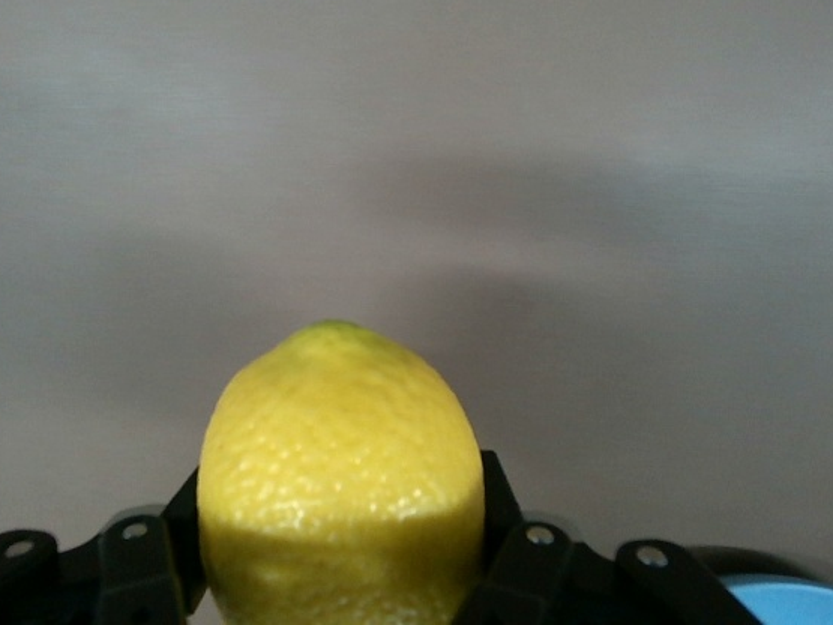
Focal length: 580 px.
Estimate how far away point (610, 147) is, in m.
0.251
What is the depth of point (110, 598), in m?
0.090
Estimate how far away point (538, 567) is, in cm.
10.4
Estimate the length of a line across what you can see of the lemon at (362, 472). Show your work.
Real size ≈ 5.7 cm
Edge pixels: (200, 472), (481, 472)
Apparent size = 481 − 200 = 281 px
